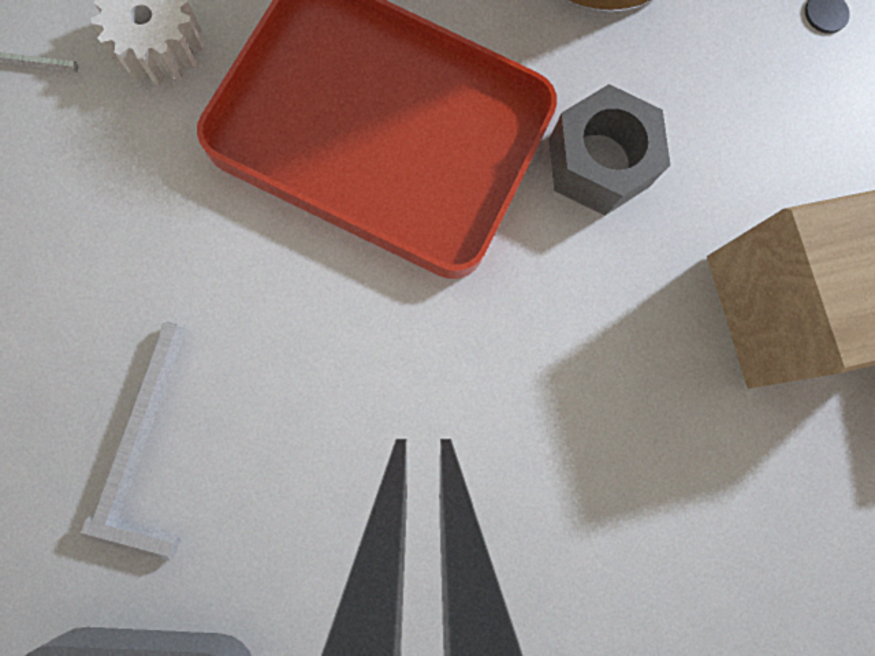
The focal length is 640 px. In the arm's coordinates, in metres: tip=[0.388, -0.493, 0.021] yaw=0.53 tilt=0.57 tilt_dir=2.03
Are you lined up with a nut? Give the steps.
Nut: pixel (618, 126)
Going straight down, the gripper lands at: (412, 460)
Gap right in the image ≈ 0.078 m
Gap up in the image ≈ 0.127 m
Image right, in the arm's axes = (cos(yaw), sin(yaw)) = (cos(0.53), sin(0.53)) = (0.863, 0.506)
Image up, in the arm's axes = (-sin(yaw), cos(yaw)) = (-0.506, 0.863)
Move = gap right × image right + gap up × image up = 0.078 × (0.863, 0.506) + 0.127 × (-0.506, 0.863) = (0.003, 0.149) m
Goal = tip + move = (0.388, -0.493) + (0.003, 0.149) = (0.391, -0.344) m
Length of the move = √(0.003² + 0.149²) = 0.149 m
Lined up (within 0.02 m)? 0.149 ≥ 0.02, so no
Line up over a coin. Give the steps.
Coin: pixel (827, 15)
Going straight down, the gripper lands at: (412, 460)
Gap right in the image ≈ 0.175 m
Gap up in the image ≈ 0.186 m
Image right, in the arm's axes = (cos(yaw), sin(yaw)) = (cos(0.53), sin(0.53)) = (0.863, 0.506)
Image up, in the arm's axes = (-sin(yaw), cos(yaw)) = (-0.506, 0.863)
Move = gap right × image right + gap up × image up = 0.175 × (0.863, 0.506) + 0.186 × (-0.506, 0.863) = (0.057, 0.249) m
Goal = tip + move = (0.388, -0.493) + (0.057, 0.249) = (0.445, -0.244) m
Length of the move = √(0.057² + 0.249²) = 0.255 m
Lined up already (within 0.02 m)? 0.255 ≥ 0.02, so no
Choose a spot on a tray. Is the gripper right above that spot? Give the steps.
Tray: pixel (380, 126)
Going straight down, the gripper lands at: (412, 460)
Gap right in the image ≈ -0.014 m
Gap up in the image ≈ 0.127 m
Image right, in the arm's axes = (cos(yaw), sin(yaw)) = (cos(0.53), sin(0.53)) = (0.863, 0.506)
Image up, in the arm's axes = (-sin(yaw), cos(yaw)) = (-0.506, 0.863)
Move = gap right × image right + gap up × image up = -0.014 × (0.863, 0.506) + 0.127 × (-0.506, 0.863) = (-0.076, 0.103) m
Goal = tip + move = (0.388, -0.493) + (-0.076, 0.103) = (0.312, -0.390) m
Length of the move = √((-0.076)² + 0.103²) = 0.128 m
Lined up (within 0.02 m)? 0.128 ≥ 0.02, so no
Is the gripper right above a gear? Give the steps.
Gear: pixel (149, 36)
Going straight down, the gripper lands at: (412, 460)
Gap right in the image ≈ -0.097 m
Gap up in the image ≈ 0.152 m
Image right, in the arm's axes = (cos(yaw), sin(yaw)) = (cos(0.53), sin(0.53)) = (0.863, 0.506)
Image up, in the arm's axes = (-sin(yaw), cos(yaw)) = (-0.506, 0.863)
Move = gap right × image right + gap up × image up = -0.097 × (0.863, 0.506) + 0.152 × (-0.506, 0.863) = (-0.161, 0.082) m
Goal = tip + move = (0.388, -0.493) + (-0.161, 0.082) = (0.227, -0.411) m
Length of the move = √((-0.161)² + 0.082²) = 0.181 m
Lined up (within 0.02 m)? 0.181 ≥ 0.02, so no
